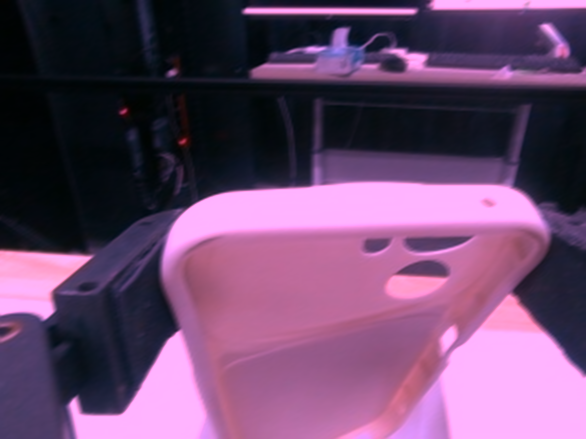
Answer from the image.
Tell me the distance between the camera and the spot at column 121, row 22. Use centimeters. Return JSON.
{"value_cm": 175.4}
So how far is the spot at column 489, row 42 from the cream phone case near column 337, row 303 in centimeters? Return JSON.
{"value_cm": 171.7}
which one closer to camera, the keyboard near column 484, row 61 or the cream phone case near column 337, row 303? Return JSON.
{"value": "cream phone case"}
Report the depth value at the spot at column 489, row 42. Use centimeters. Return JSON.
{"value_cm": 147.2}
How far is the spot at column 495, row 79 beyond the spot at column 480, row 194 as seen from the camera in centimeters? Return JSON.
{"value_cm": 89.5}
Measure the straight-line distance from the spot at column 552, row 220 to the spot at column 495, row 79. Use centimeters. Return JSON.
{"value_cm": 106.1}
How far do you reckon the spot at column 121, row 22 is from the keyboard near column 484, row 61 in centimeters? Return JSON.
{"value_cm": 148.3}
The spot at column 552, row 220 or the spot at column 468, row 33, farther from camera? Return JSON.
{"value": "spot at column 468, row 33"}
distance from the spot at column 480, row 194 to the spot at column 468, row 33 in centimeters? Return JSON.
{"value_cm": 168.8}
